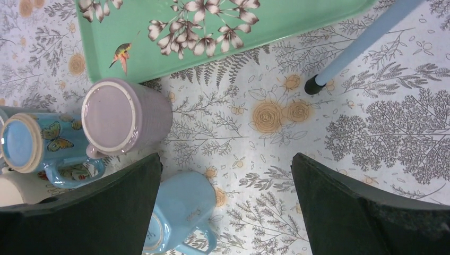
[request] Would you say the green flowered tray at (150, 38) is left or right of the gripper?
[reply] left
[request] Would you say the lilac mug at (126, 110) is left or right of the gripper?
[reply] left
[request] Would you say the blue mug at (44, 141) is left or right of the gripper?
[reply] left
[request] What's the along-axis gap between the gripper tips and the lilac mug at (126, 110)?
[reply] about 12.2 centimetres
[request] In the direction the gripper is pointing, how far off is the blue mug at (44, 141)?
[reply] about 10.3 centimetres
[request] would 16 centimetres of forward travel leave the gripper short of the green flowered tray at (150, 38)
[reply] yes
